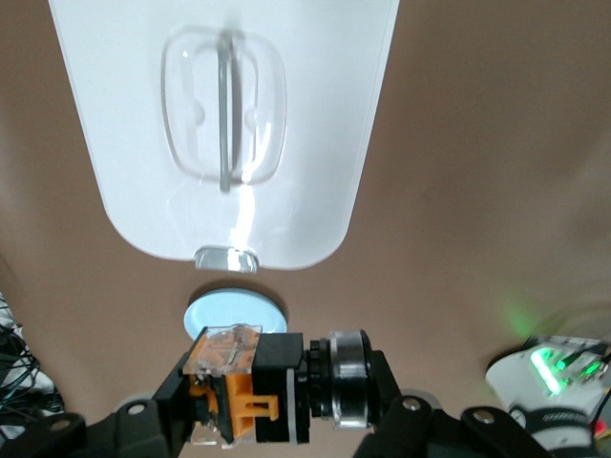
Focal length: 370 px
Say whether the point at (67, 234) sits closer to the lens than the orange switch at pixel (246, 386) does. (yes/no)
Answer: No
Estimate the real-world distance between the orange switch at pixel (246, 386) and the point at (226, 239). Roughly is fine.
Answer: 26 cm
The point at (73, 70) or the point at (39, 102): which one is nearer the camera?
Answer: The point at (73, 70)
Please estimate how far the point at (579, 275) lies from the point at (392, 414). Roughly is fine.
Answer: 67 cm
